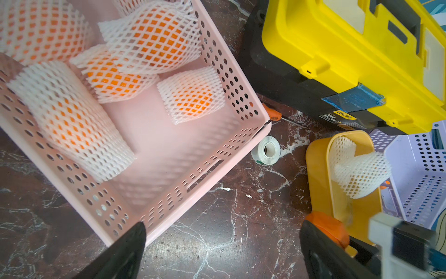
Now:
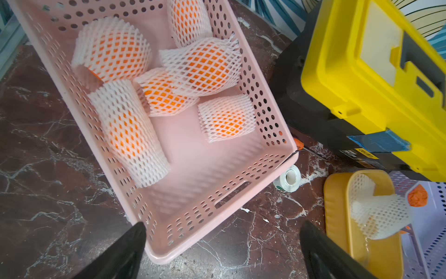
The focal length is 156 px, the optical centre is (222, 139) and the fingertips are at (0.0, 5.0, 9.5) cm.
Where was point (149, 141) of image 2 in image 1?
[101, 130]
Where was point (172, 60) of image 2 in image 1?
[113, 32]
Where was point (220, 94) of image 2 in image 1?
[181, 69]
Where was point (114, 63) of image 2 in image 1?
[33, 41]
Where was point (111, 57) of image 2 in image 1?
[28, 34]
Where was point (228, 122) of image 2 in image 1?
[191, 99]
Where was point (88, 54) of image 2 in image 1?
out of view
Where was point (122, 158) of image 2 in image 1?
[69, 153]
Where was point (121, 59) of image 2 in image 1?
[43, 36]
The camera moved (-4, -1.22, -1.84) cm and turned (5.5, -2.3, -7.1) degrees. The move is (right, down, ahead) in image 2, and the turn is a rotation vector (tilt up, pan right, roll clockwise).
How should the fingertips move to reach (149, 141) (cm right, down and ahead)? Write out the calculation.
Match in image 1: (101, 130)
Lens distortion: small
Corrected for the turn = (101, 130) rotated by (-5.5, 2.3, 7.1) degrees = (112, 131)
Shift in x = 112 − 149 = -37 px
Pixels from centre = 112 − 222 = -110 px
Depth = (focal length × move right − pixels from centre × move ahead) / shift = (156 × (-4) − (-110) × (-1.84)) / (-37) = (-624 − 202.4) / (-37) = -826.4 / (-37) = 22.3 cm
Right of the camera = (x − centre x) × depth / focal length = (149 − 222) × 22.3 / 156 = -10.4 cm
Down from the camera = (y − centre y) × depth / focal length = (141 − 139) × 22.3 / 156 = 0.3 cm
Offset = (right, down, depth) − fingertips = (-10.4, 0.3, 22.3) − (0.0, 5.0, 9.5) = (-10.4, -4.7, 12.8) cm
Would closing now pinch that exact spot? no
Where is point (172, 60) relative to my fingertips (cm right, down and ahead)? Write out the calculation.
Match in image 1: (113, 32)
Lens distortion: small
Corrected for the turn = (113, 32) rotated by (-5.5, 2.3, 7.1) degrees = (140, 44)
Shift in x = 140 − 172 = -32 px
Pixels from centre = 140 − 222 = -82 px
Depth = (focal length × move right − pixels from centre × move ahead) / shift = (156 × (-4) − (-82) × (-1.84)) / (-32) = (-624 − 150.88) / (-32) = -774.88 / (-32) = 24.2 cm
Right of the camera ≈ -7.7 cm
Down from the camera ≈ -11.5 cm
Offset = (right, down, depth) − fingertips = (-7.7, -11.5, 24.2) − (0.0, 5.0, 9.5) = (-7.7, -16.5, 14.7) cm
Would closing now pinch that exact spot? no
